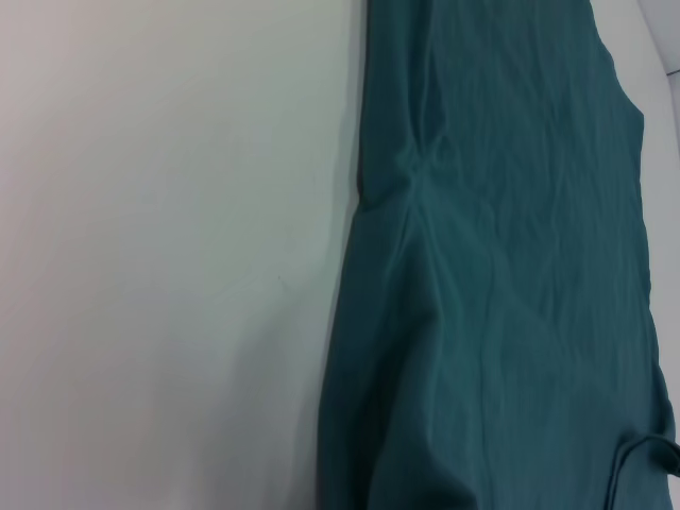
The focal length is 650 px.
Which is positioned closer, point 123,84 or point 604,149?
point 123,84

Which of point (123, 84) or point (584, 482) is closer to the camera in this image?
point (123, 84)

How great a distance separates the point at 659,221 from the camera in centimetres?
80.2

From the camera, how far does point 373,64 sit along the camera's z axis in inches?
11.29

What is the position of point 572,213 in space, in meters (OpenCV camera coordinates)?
(0.183, -0.036, 0.499)

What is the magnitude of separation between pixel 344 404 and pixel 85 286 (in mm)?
104

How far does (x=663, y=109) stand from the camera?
100.2cm

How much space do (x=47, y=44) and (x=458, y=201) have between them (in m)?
0.213

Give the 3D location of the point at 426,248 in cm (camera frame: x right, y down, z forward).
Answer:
(3.7, -0.4, 25.6)

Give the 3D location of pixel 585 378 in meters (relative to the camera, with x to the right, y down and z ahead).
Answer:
(0.172, 0.081, 0.444)

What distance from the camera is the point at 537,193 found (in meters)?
0.440

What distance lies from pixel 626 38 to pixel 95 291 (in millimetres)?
882

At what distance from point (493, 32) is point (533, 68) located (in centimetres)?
6.9

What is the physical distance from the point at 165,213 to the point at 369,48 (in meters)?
0.150

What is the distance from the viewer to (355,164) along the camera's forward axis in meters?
0.268

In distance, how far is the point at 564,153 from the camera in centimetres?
51.2

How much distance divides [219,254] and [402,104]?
0.393ft

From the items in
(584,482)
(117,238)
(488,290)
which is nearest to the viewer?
(117,238)

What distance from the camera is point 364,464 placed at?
8.87 inches

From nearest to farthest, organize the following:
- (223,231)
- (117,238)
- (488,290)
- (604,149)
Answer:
(117,238), (223,231), (488,290), (604,149)

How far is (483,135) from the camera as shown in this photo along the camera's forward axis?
385 millimetres

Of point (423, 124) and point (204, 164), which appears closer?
point (204, 164)

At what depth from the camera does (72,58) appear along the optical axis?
0.168 m
